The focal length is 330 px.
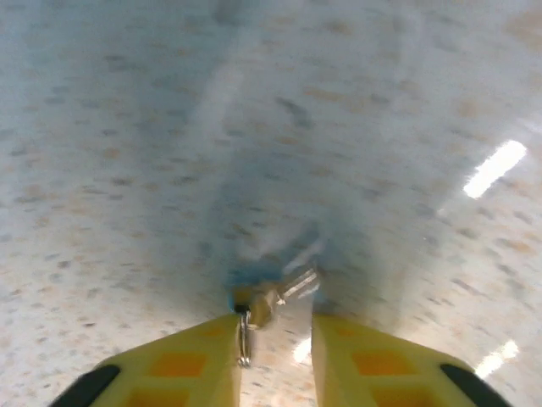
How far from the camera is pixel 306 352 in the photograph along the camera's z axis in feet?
0.32

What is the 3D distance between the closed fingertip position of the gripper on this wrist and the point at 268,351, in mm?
10

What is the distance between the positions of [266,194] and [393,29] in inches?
1.68

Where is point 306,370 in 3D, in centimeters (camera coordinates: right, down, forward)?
(1.0, 4.9, 9.9)

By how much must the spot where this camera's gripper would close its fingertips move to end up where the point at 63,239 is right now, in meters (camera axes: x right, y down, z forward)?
(-0.061, -0.025, 0.000)

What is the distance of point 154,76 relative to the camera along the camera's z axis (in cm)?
7.2

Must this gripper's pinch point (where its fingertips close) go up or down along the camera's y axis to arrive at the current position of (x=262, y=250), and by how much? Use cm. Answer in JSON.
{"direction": "up", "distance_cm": 2.3}

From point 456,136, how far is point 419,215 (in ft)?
0.06

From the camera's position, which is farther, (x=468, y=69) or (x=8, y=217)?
(x=8, y=217)

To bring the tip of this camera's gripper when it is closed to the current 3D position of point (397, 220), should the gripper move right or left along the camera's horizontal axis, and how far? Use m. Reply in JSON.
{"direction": "right", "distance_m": 0.028}

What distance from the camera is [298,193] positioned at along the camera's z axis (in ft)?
0.26

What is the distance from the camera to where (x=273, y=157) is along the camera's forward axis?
0.07 metres

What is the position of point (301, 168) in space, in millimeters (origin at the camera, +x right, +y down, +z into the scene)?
(7, -9, 75)

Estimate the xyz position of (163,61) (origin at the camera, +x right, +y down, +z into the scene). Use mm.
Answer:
(-23, -31, 71)

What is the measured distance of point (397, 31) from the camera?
6.3 centimetres

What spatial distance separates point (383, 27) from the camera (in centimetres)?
6.3

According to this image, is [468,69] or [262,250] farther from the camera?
[262,250]

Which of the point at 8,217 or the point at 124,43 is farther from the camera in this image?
the point at 8,217

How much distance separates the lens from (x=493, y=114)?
66 millimetres

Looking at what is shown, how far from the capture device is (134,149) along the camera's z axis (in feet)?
0.26

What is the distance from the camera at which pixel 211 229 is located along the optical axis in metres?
0.09

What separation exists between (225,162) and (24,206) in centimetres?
6.0

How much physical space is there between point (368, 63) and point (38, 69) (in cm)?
7.3

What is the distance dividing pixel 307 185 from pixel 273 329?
4.5cm

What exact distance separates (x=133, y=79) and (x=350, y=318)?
3.14 inches
